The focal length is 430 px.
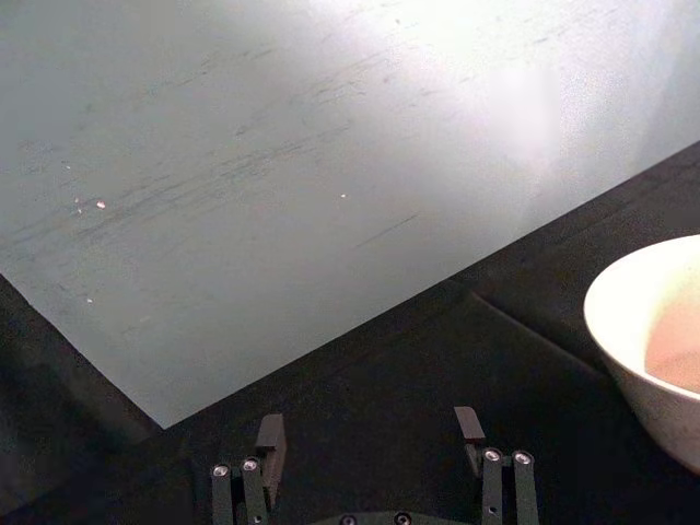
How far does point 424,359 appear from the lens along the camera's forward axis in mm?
360

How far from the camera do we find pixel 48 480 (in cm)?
53.6

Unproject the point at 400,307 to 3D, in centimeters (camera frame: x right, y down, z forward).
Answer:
(4.9, 5.2, 43.3)

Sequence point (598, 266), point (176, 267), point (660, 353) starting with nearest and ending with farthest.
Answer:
point (660, 353) < point (598, 266) < point (176, 267)

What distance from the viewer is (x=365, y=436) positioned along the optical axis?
1.031 ft

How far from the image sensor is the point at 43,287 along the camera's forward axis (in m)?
0.601

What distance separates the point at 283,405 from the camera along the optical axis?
0.373m

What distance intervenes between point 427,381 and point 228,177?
440 millimetres

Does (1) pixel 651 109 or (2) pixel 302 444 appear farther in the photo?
(1) pixel 651 109

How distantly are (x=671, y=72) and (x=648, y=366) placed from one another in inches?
33.94

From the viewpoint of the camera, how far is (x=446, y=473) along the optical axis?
270 millimetres

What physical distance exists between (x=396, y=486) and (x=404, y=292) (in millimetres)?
533

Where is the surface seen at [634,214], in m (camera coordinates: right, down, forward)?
(0.285, -0.041, 0.429)

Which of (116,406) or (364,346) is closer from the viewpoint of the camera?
(364,346)

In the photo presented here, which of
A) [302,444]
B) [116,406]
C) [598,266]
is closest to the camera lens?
[302,444]

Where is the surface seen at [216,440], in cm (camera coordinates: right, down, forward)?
(-11.5, 15.7, 36.4)

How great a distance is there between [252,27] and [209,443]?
52.5 centimetres

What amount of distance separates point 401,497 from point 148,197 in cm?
52.5

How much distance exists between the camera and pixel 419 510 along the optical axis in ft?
0.833

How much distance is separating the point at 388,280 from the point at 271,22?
45.0 centimetres

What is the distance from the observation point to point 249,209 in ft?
2.168

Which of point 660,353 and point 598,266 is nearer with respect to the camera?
point 660,353

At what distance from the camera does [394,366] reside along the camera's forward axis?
0.365 metres
